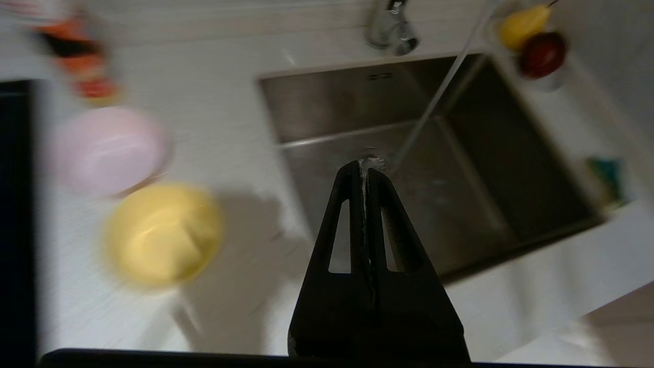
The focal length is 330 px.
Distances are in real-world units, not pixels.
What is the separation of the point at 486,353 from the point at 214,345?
33.1 centimetres

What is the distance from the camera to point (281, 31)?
642 millimetres

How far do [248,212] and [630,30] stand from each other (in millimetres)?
760

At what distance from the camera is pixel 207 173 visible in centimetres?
48.0

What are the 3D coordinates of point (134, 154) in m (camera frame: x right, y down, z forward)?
(-0.278, -0.051, 0.471)

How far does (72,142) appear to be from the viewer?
437mm

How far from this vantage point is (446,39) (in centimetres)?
73.0

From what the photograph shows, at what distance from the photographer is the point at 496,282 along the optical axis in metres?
0.460

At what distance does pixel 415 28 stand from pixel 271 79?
0.356 metres

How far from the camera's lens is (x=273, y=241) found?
1.453ft

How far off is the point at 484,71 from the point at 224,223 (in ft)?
2.085

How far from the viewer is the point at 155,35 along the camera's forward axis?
572mm

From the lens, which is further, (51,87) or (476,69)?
(476,69)

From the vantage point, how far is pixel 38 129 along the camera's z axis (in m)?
0.473

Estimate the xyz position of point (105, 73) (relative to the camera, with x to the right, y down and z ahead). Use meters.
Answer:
(-0.324, -0.168, 0.477)

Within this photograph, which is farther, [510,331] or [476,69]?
[476,69]

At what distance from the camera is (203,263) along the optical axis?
41.4cm

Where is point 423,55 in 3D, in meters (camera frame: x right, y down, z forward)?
(0.195, -0.279, 0.688)

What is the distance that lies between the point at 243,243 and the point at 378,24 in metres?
0.492

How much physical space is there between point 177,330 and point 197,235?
11.3 centimetres

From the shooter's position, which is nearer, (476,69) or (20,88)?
(20,88)
